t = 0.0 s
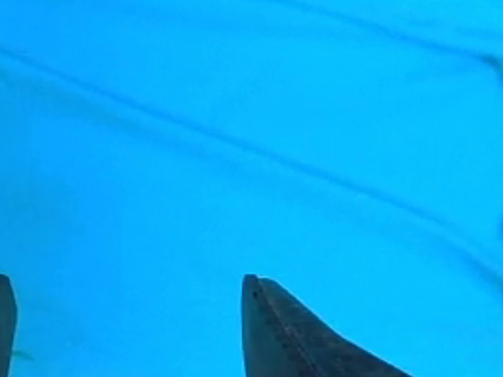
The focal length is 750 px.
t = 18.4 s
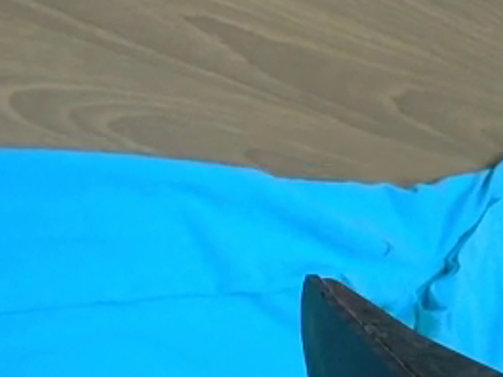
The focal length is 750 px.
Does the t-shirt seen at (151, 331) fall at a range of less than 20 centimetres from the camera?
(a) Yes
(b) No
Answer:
(b)
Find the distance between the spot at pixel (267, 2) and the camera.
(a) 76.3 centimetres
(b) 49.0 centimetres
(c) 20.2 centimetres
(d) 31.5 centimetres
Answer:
(b)
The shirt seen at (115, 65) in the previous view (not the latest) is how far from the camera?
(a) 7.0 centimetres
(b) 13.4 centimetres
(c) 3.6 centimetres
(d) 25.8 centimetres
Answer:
(d)
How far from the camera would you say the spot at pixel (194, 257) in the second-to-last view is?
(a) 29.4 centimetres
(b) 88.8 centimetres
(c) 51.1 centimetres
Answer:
(a)
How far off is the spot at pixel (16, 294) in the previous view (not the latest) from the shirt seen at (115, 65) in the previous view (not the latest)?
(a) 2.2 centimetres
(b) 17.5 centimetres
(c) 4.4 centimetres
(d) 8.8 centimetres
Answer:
(d)
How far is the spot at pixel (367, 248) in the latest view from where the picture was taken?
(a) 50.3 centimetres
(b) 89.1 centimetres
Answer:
(a)
